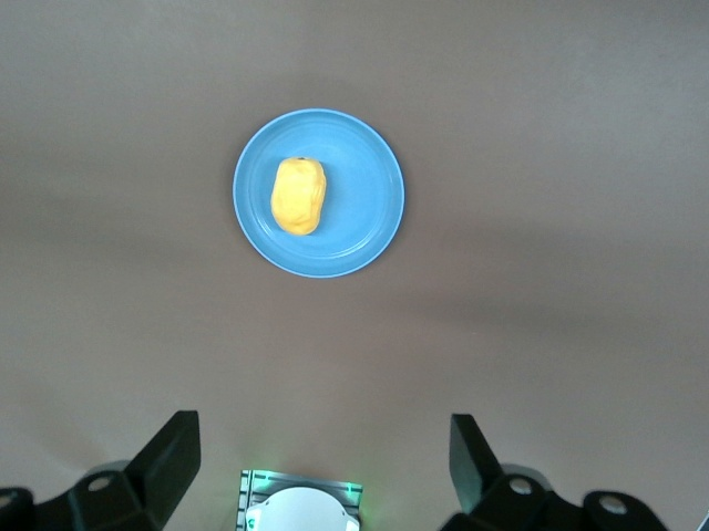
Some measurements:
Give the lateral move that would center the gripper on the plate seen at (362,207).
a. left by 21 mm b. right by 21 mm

b

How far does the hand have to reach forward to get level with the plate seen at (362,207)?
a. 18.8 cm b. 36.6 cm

b

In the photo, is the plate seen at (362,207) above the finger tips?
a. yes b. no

a

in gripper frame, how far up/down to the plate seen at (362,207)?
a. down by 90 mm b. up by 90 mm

b

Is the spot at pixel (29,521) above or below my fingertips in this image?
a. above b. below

b

